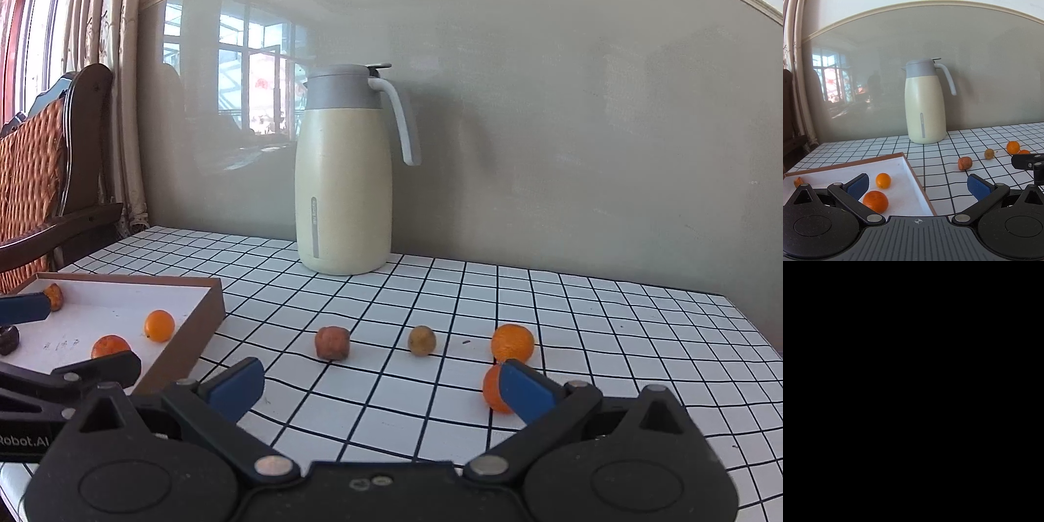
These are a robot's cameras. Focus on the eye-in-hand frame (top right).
The smaller orange at (883, 180) is how far from the spot at pixel (931, 164)? Report lengths in cm. Number only.
Answer:
13.5
how far between the big orange at (876, 202) and the spot at pixel (983, 50)
Report lengths in cm. Number only.
Answer:
63.5
How far back from the lens is the smaller orange at (883, 180)? Report lengths in cm. Number only.
Answer:
27.8
Please tell me whether the spot at pixel (980, 60) or the big orange at (876, 202) is farther from the camera.
Answer:
spot at pixel (980, 60)
What is the true 3D distance from the spot at pixel (1002, 196) to the spot at pixel (1037, 102)? Report lengths in cm. Number only.
Answer:
74.7
Distance of the spot at pixel (883, 111) relative to the spot at pixel (980, 60)? Report lengths in cm. Number only.
Answer:
45.0
i need the depth for the spot at pixel (1002, 196)
Report lengths in cm. Number only.
Answer:
7.2
